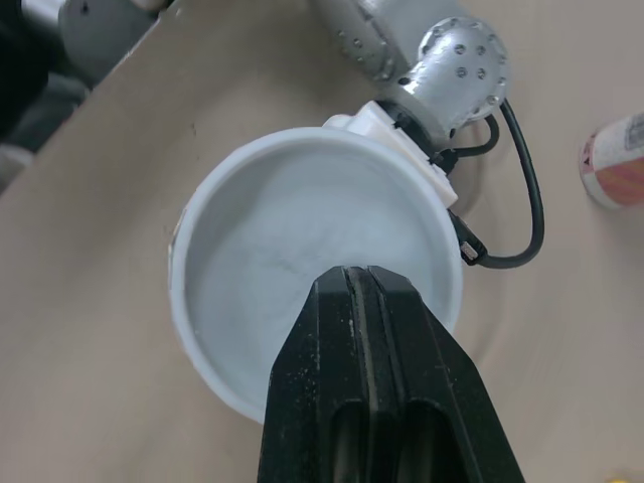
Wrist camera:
Measured from the camera, the spot at 34,207 is 19.7 cm away.
Seen from the camera, the spot at 488,359 lies at a depth of 25.8 cm.
The spot at 274,160 appears at a camera distance of 9.5 cm.
The spot at 375,365 lies at roughly 6.2 cm from the camera.
The spot at 320,262 lies at roughly 10.6 cm from the camera.
